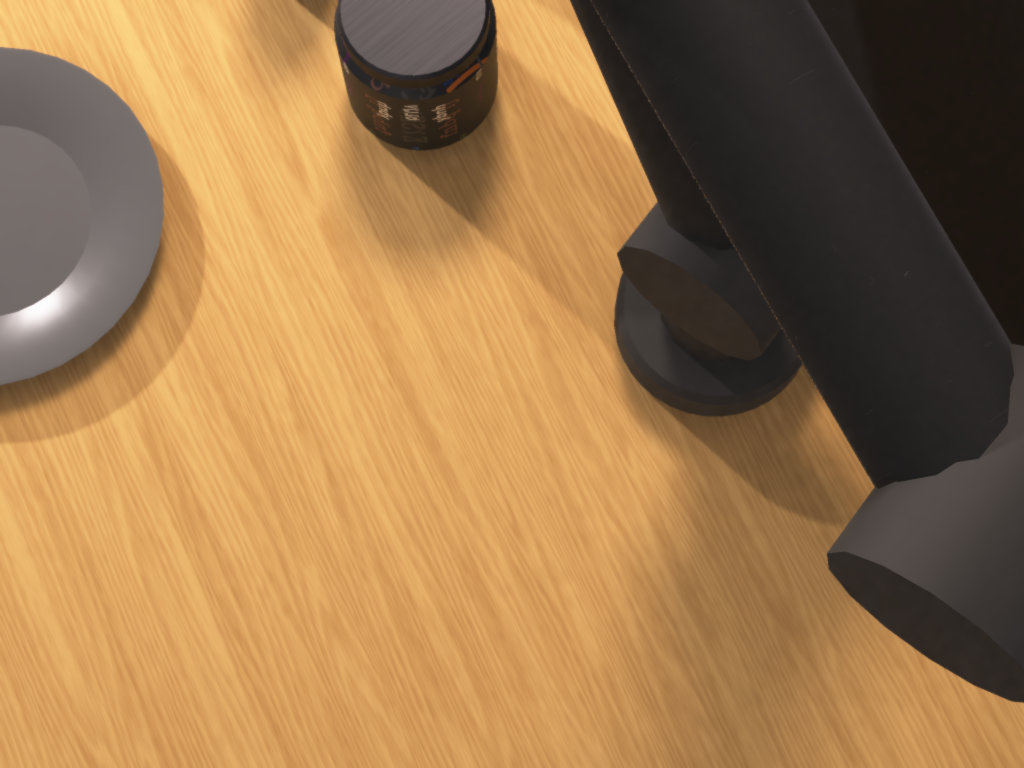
Which is the closer of the two, pixel (478, 92) or pixel (942, 157)?
(A) pixel (942, 157) (B) pixel (478, 92)
(B)
Pixel (904, 131) and pixel (371, 553): which is further from the camera?
(A) pixel (371, 553) (B) pixel (904, 131)
(B)
What's the distance to pixel (752, 271) from the camera position?
(A) 135 centimetres (B) 65 centimetres
(B)
What's the depth to pixel (347, 88)?
(A) 107 centimetres (B) 25 centimetres (C) 52 centimetres
(A)
